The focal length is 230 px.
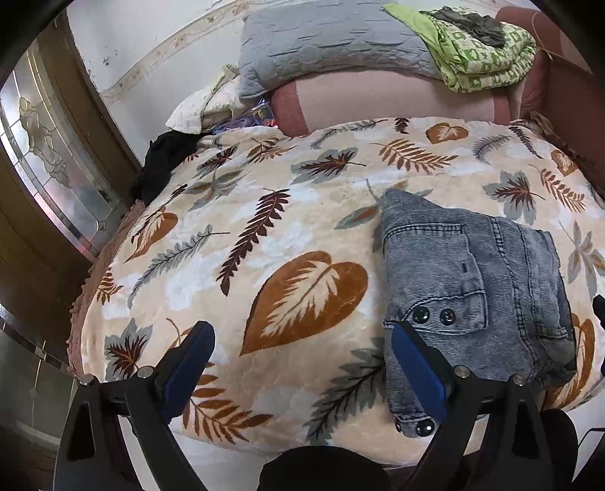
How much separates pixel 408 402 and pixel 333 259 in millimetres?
195

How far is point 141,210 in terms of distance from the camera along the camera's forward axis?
1.931ft

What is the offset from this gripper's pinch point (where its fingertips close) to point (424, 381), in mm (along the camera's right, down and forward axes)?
(49, 13, -58)

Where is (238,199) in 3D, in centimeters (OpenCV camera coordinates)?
(-12.7, -12.0, 44.2)

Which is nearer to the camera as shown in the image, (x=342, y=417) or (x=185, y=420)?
(x=342, y=417)

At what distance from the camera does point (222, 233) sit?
384mm

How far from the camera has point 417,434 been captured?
0.403 feet

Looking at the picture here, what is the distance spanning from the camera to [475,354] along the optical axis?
12.9 centimetres

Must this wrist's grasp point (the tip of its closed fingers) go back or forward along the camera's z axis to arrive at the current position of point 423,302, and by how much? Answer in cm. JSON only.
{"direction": "forward", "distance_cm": 4.1}

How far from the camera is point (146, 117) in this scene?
0.84 meters

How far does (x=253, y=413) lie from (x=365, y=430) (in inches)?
4.53

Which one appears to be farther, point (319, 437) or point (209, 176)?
point (209, 176)

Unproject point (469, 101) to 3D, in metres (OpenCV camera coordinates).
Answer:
(0.501, -0.477, 0.431)

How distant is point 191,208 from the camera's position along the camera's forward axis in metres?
0.48

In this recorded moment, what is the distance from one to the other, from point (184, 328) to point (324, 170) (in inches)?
14.89

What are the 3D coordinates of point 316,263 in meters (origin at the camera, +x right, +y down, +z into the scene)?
(0.019, 0.004, 0.295)

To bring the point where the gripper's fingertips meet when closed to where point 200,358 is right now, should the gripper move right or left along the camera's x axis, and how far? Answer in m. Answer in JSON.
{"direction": "left", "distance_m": 0.046}

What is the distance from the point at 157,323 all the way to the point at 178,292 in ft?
0.20

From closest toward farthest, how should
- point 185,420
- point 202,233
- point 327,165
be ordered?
point 185,420 → point 202,233 → point 327,165

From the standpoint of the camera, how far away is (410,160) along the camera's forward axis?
39.6 cm

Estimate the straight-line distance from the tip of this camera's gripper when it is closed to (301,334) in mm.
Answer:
113

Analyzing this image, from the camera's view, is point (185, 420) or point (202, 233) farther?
point (202, 233)

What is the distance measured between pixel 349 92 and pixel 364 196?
415mm

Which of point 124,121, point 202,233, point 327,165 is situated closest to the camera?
point 202,233

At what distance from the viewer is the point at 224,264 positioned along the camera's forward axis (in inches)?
13.25

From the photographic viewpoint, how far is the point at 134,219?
56.5 centimetres

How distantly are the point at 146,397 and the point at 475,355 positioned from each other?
0.20 m
